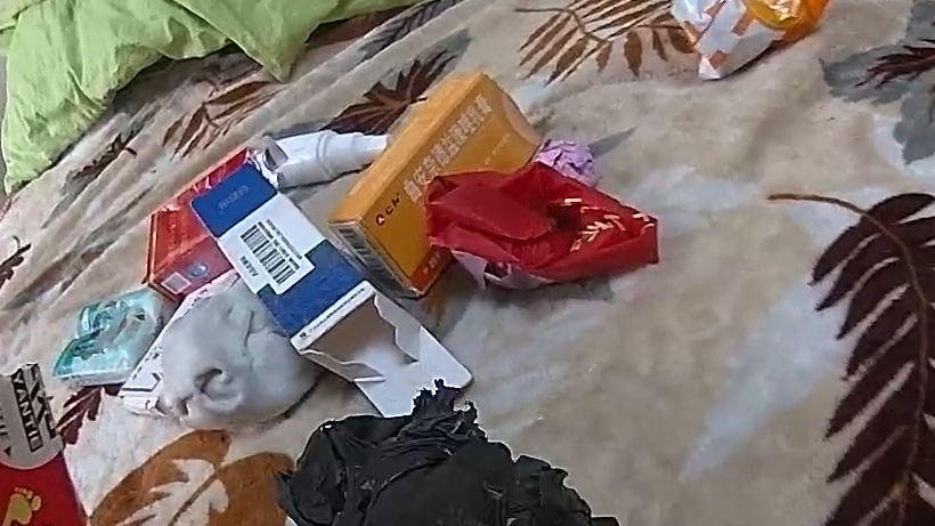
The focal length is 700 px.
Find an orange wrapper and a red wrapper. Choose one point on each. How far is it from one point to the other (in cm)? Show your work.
Orange wrapper: pixel (753, 1), depth ~ 27.5 cm
Red wrapper: pixel (553, 229), depth ~ 25.4 cm
Offset across the image ~ 15.3 cm
Depth offset = 27.5 - 25.4 = 2.1 cm
Distance = sqrt(offset across the image**2 + depth offset**2) = sqrt(15.3**2 + 2.1**2) = 15.4 cm
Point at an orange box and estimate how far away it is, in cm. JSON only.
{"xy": [427, 166], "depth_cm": 28.6}
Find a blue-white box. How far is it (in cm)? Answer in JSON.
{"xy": [285, 258], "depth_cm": 25.9}
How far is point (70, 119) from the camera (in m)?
0.655
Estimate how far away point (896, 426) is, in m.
0.163
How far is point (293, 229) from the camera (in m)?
0.267
